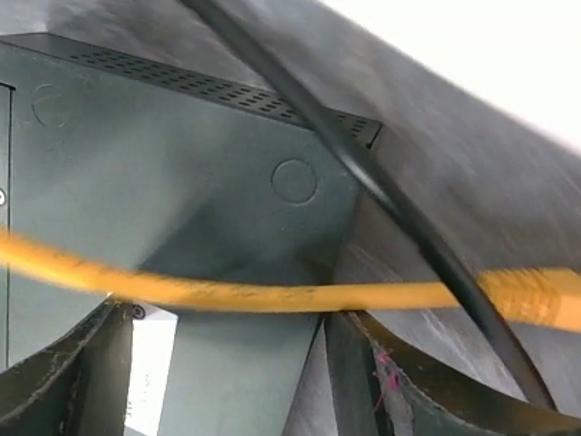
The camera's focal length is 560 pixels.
Measured from the camera, the surface at (179, 418) is 15.7 cm away.
As the crow flies, the surface at (350, 280) to the surface at (163, 185) is 6.0 cm.
In the real scene, the surface at (129, 187) and the surface at (40, 85) are separated by 3.3 cm, point to point.
The direct distance between the surface at (179, 418) and the surface at (56, 167) works out to 7.8 cm.
The surface at (350, 280) appears at a camera distance of 15.9 cm.
The estimated depth of the surface at (56, 167) from the camera is 13.8 cm.
The camera sees the surface at (163, 185) at a depth of 13.2 cm.
